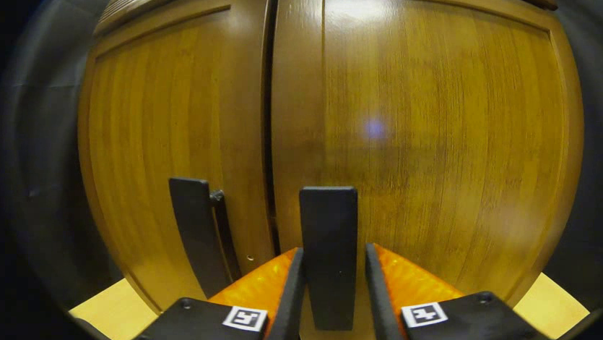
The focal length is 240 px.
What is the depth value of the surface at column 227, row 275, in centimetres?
I'd estimate 15.0 centimetres.
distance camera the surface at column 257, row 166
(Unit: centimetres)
Roughly 15.4 centimetres.
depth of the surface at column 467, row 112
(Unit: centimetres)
Looks like 12.0 centimetres.
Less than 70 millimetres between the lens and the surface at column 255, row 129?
no
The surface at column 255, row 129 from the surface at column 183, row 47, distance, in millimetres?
It comes to 106 millimetres.
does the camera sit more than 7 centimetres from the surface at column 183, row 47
yes
